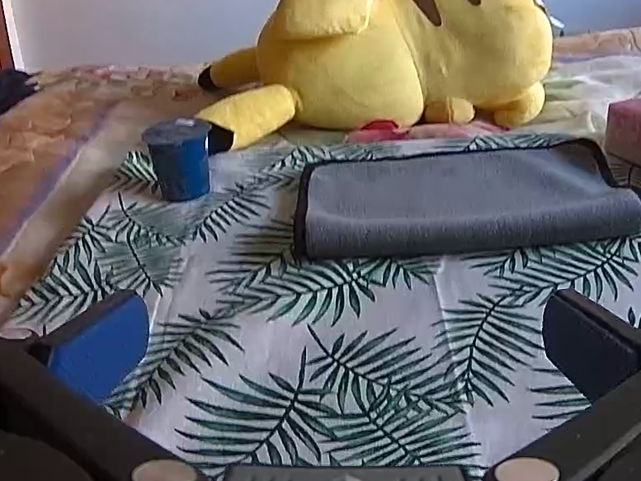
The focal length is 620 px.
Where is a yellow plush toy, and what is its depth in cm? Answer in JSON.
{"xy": [369, 37], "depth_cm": 74.2}
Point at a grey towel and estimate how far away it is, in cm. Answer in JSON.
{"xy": [501, 198], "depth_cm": 52.7}
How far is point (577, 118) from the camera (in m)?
0.776
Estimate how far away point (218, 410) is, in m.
0.328
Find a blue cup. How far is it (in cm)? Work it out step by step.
Pixel: (176, 142)
Edge pixels: (176, 119), (176, 201)
Size in the image = 201 - 119 = 82 px
Actual size: about 8.1 cm
Distance = focal length * actual size / size in the image = 620 * 8.1 / 82 = 61.2 cm
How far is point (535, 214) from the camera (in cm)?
47.5
